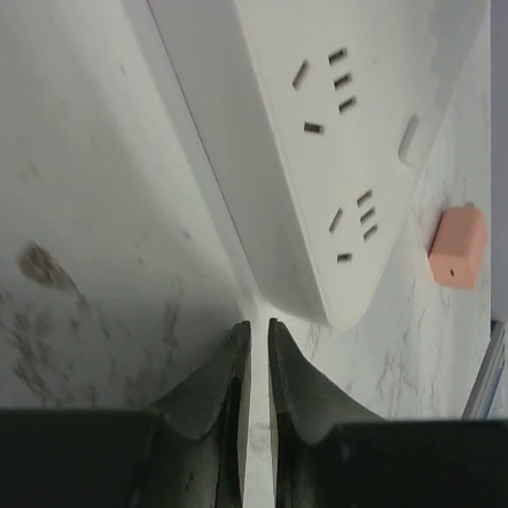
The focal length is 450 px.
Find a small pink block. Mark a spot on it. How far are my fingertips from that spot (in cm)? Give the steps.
Where the fingertips would meet: pixel (257, 333), depth ≈ 14.9 cm
Small pink block: pixel (460, 240), depth ≈ 29.7 cm
Forward = object depth - fingertip depth = 29.7 - 14.9 = 14.8 cm
Right of the fingertips ≈ 13.3 cm
Down from the fingertips ≈ -4.3 cm
Distance = √(forward² + right² + down²) = √(14.8² + 13.3² + (-4.3)²) = 20.4 cm
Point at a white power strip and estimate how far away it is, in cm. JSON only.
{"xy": [318, 98], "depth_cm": 11.0}
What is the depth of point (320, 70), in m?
0.11
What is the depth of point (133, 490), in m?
0.04
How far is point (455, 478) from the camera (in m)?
0.03
